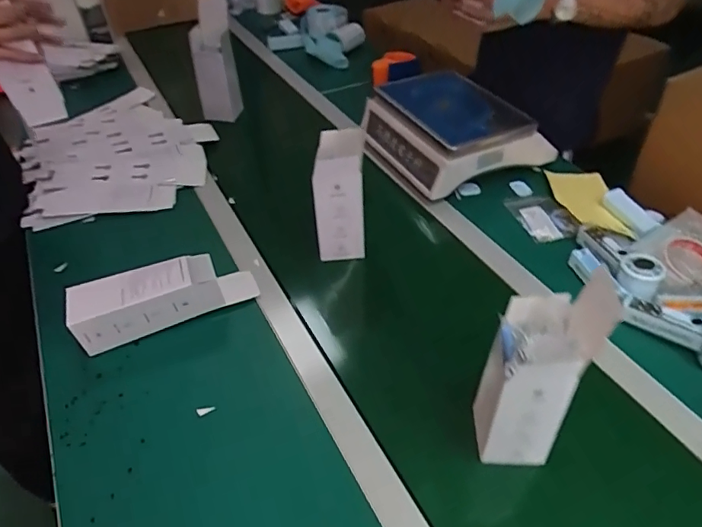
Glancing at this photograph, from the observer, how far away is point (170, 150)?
3.368ft

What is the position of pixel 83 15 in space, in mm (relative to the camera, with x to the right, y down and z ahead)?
(-799, -740, 1509)

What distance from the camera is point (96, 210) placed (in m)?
0.91

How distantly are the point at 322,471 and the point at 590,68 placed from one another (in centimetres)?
91.1

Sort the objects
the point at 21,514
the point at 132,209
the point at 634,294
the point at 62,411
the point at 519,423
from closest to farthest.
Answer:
1. the point at 519,423
2. the point at 62,411
3. the point at 634,294
4. the point at 132,209
5. the point at 21,514

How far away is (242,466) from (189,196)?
1.773ft

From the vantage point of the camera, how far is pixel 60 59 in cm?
129.5

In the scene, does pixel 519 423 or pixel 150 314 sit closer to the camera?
pixel 519 423

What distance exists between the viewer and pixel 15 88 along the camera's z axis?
72.2cm

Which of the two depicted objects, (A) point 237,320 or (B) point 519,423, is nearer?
(B) point 519,423

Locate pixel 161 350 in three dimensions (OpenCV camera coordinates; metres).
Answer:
(-0.261, 0.120, 0.699)

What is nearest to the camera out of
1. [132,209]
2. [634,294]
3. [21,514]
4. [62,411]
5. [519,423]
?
[519,423]

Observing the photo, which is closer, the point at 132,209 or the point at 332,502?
the point at 332,502

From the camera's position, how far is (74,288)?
0.68m

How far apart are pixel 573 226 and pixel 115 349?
28.40 inches

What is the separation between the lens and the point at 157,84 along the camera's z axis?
1.34 metres

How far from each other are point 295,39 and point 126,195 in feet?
2.40

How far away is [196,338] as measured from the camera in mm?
708

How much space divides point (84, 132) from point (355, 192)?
0.71 metres

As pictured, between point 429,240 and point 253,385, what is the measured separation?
1.484ft

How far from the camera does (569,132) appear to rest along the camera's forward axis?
1.13 metres

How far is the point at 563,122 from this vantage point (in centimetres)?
111.1

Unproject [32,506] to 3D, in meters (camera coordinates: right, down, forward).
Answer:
(-1.147, 0.875, 1.820)
